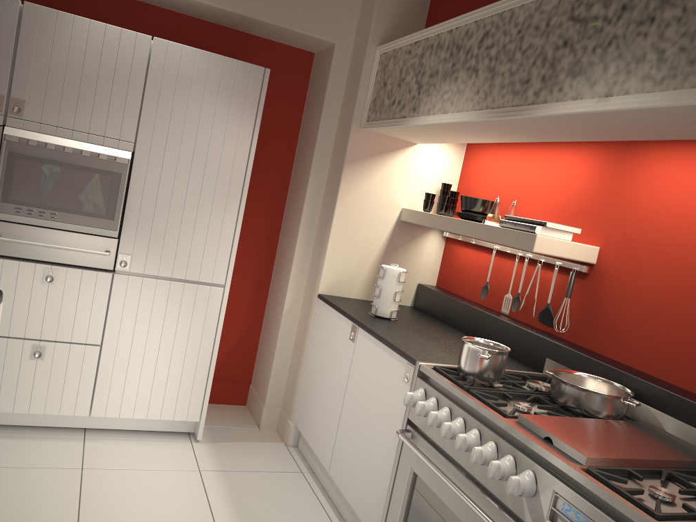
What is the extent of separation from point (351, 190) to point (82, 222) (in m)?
1.57

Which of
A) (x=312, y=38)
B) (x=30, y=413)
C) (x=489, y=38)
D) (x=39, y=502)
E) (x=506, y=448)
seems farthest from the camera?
(x=312, y=38)

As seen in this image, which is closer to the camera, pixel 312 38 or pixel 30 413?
pixel 30 413

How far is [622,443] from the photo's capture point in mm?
2002

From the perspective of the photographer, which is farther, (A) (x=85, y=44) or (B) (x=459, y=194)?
(B) (x=459, y=194)

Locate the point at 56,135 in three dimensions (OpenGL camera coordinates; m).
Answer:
(-1.51, 0.65, -3.20)

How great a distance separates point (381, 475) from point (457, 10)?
2546 millimetres

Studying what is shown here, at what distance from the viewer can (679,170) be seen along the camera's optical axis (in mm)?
2563

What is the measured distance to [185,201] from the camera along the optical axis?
348 cm

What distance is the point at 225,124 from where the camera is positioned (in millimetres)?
3494

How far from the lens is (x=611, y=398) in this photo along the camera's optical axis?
7.44ft

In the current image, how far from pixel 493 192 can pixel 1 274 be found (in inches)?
110

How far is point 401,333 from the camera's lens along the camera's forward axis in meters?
3.17

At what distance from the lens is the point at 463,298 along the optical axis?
12.4 ft

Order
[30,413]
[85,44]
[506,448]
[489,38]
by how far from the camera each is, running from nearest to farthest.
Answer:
[506,448], [489,38], [85,44], [30,413]

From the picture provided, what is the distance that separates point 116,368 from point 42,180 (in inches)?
43.5

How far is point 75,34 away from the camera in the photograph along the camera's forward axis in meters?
3.15

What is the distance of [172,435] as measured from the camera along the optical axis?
3797 millimetres

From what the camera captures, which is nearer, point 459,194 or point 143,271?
point 143,271

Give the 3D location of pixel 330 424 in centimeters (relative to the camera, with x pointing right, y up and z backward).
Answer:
(-10, -91, -344)

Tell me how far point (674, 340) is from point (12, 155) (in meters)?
3.19

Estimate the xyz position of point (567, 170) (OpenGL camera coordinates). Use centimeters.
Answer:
(113, 46, -318)

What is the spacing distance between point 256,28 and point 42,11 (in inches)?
52.2
